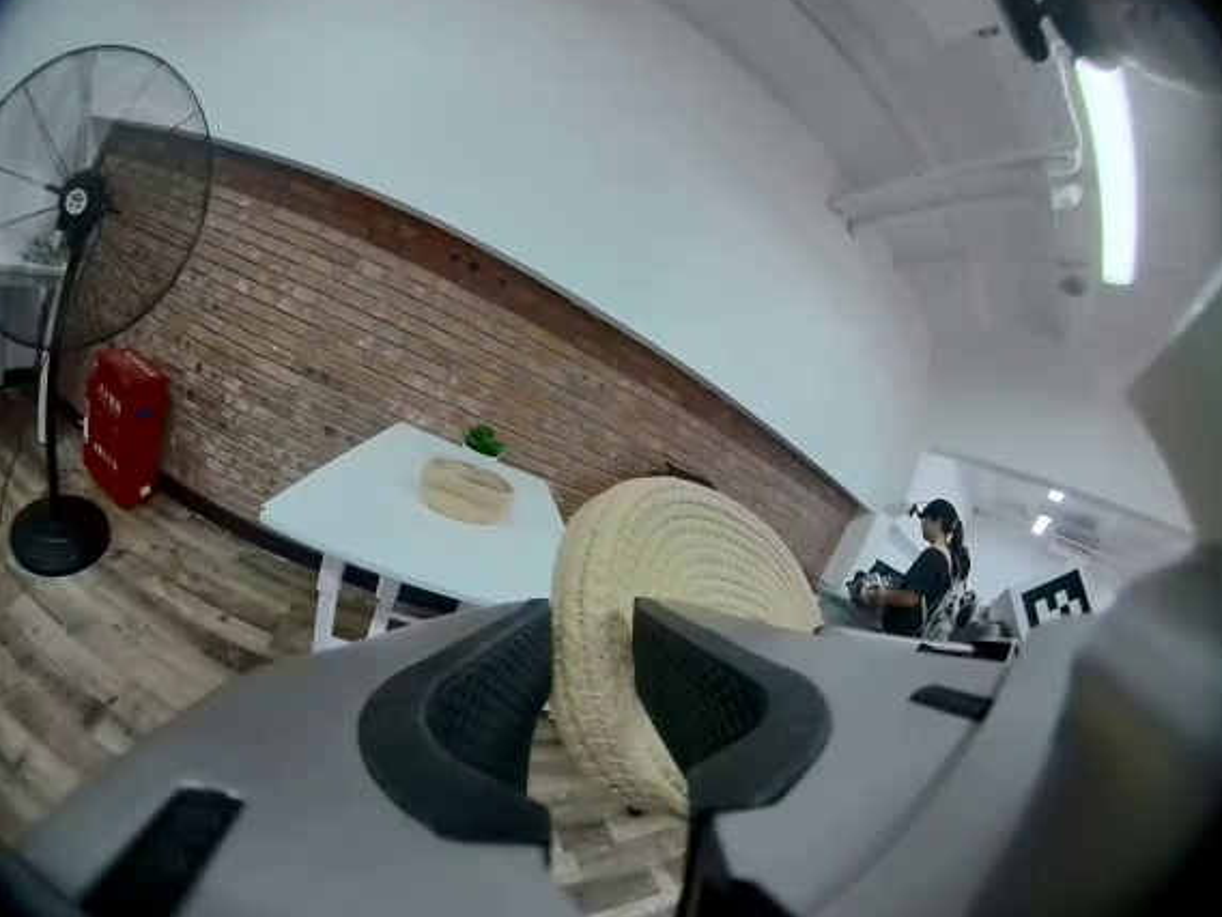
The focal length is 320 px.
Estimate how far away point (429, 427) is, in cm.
114.4
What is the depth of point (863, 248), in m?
1.47
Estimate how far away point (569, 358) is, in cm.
125.3
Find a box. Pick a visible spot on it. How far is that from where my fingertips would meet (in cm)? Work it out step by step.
Where the fingertips would meet: at (609, 589), depth ≈ 11.0 cm
Box: at (470, 494), depth ≈ 65.6 cm
Forward = object depth - fingertip depth = 65.6 - 11.0 = 54.6 cm
Right of the fingertips ≈ -25.3 cm
Down from the fingertips ≈ 6.1 cm
Total distance = √(forward² + right² + down²) = √(54.6² + (-25.3)² + 6.1²) = 60.5 cm
